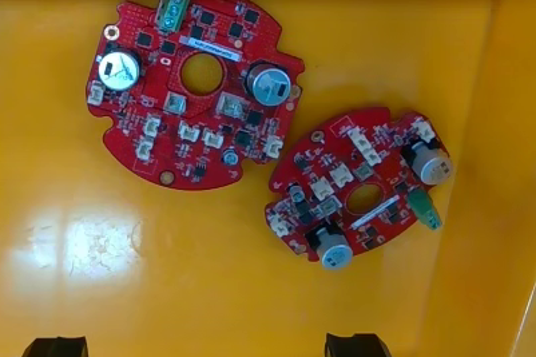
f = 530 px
**Question:** Determine whether the circuit board seen at [316, 187] is wider than 0.16 m.
1) Yes
2) No
**Answer:** 2

**Question:** Please report the distance between the lens and the circuit board seen at [316, 187].
1) 0.358 m
2) 0.515 m
3) 0.173 m
4) 0.248 m
**Answer:** 4

